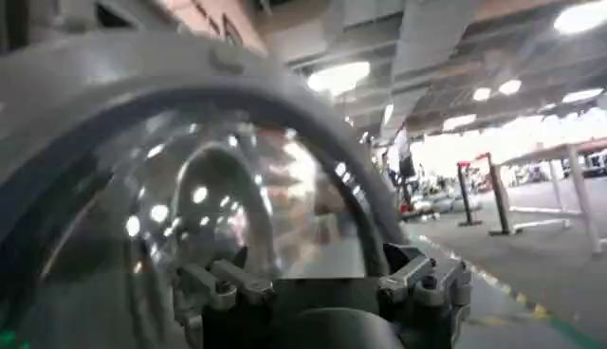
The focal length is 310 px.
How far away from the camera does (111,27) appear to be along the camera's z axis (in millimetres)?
422

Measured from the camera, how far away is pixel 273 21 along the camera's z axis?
4773 mm

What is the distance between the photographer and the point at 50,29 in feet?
1.18

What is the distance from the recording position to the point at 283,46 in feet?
17.34

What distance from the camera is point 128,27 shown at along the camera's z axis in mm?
448

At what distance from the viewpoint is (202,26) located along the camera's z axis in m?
2.77
